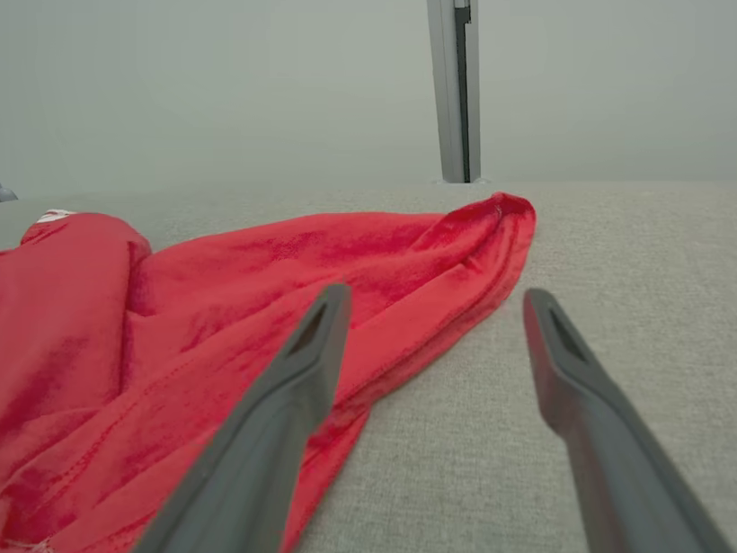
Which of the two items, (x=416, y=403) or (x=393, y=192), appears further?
(x=393, y=192)

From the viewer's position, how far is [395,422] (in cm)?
19.4

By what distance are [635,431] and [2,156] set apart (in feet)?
4.018

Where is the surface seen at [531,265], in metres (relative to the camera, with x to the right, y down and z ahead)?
(0.102, -0.007, 0.266)

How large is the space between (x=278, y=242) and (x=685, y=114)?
56.7 centimetres

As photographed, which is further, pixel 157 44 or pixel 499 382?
pixel 157 44

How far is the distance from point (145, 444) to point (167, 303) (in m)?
0.101

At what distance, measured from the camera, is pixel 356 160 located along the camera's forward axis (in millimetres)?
727

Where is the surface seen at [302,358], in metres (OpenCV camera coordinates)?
(-0.012, 0.015, 0.085)

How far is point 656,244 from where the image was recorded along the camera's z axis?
26.6 cm

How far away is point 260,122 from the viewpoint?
2.434ft

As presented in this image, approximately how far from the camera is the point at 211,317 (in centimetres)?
24.9

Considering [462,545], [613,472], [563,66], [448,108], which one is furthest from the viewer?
[448,108]

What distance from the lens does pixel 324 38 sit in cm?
63.1

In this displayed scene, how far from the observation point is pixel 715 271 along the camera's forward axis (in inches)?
9.15

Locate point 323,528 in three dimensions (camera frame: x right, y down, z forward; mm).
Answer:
(-17, 93, 167)

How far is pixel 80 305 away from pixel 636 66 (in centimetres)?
62.8

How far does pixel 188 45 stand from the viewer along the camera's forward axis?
27.69 inches

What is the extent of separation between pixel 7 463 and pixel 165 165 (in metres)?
0.761

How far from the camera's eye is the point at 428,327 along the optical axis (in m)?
0.213

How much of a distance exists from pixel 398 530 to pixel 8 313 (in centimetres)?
22.4

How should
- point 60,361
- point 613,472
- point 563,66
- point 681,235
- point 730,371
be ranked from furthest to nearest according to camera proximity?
point 563,66
point 681,235
point 60,361
point 730,371
point 613,472
